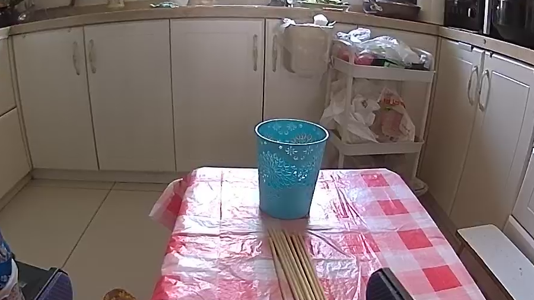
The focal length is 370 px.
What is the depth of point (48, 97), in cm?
150.9
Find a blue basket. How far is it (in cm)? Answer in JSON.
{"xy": [290, 146], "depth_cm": 59.8}
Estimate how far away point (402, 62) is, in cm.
108.5
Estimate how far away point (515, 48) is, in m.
0.781
